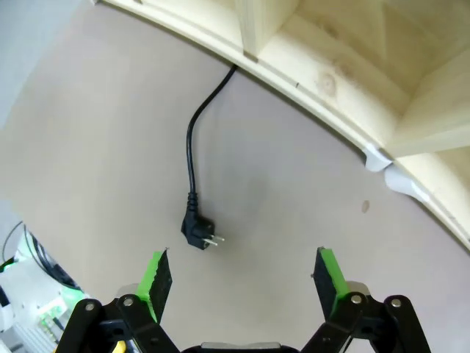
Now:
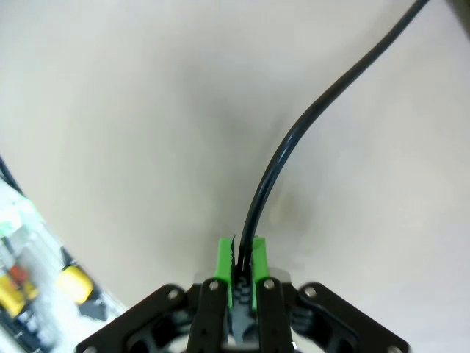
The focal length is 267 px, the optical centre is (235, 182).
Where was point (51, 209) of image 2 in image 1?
[89, 285]
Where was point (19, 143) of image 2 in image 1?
[65, 251]
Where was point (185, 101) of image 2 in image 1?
[144, 218]
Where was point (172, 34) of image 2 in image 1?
[130, 186]
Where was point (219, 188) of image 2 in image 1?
[170, 257]
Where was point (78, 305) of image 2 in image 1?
out of view
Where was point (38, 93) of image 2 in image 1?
[71, 223]
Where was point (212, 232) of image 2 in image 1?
[173, 280]
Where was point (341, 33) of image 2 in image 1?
[206, 162]
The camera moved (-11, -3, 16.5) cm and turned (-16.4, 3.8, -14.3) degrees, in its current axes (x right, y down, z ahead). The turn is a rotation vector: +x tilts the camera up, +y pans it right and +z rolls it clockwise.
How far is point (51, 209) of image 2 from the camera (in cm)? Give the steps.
Match in image 1: (89, 285)
Lens distortion: too large to triangulate
Depth by eye ≈ 19.6 cm
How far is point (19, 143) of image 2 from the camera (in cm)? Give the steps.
Match in image 1: (65, 251)
Lens distortion: too large to triangulate
Depth by eye ≈ 18.3 cm
